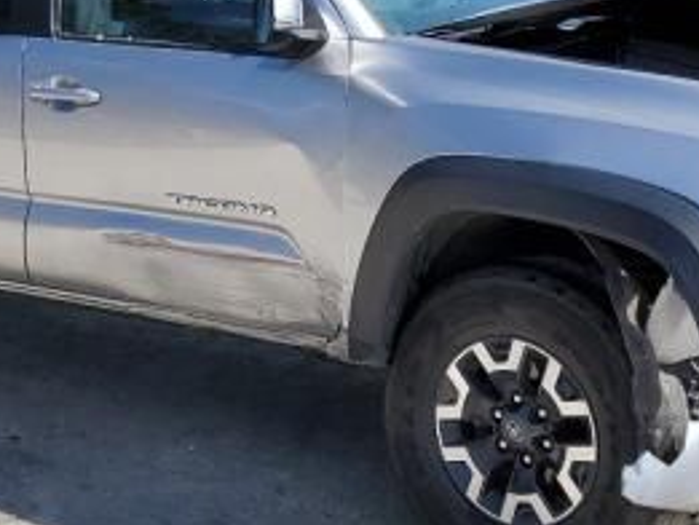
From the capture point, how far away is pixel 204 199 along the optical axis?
4.29 m

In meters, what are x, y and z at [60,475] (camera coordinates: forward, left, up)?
(4.79, 0.98, -0.72)

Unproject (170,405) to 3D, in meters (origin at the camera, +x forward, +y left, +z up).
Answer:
(5.47, 0.69, -0.55)

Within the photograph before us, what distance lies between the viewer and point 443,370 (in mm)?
3953

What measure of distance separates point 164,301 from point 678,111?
68.0 inches

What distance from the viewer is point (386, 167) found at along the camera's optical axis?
394 centimetres

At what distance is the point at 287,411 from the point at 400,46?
1.88 meters

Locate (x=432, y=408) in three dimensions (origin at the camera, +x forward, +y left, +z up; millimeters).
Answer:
(3983, -227, -402)

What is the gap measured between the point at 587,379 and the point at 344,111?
1002mm

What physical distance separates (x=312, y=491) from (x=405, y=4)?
5.22 ft

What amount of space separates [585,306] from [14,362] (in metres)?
3.04

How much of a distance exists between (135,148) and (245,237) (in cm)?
48

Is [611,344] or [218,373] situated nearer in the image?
[611,344]

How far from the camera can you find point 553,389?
150 inches

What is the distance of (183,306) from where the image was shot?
445 cm

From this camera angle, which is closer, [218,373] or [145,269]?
[145,269]

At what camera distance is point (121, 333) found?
251 inches

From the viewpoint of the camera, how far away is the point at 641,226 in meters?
3.49

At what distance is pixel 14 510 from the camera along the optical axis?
4.50m

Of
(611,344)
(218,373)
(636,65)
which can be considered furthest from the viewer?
(218,373)

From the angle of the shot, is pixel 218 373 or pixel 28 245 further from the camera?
pixel 218 373

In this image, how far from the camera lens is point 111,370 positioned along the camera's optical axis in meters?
5.87

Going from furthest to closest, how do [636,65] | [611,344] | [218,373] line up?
[218,373], [636,65], [611,344]
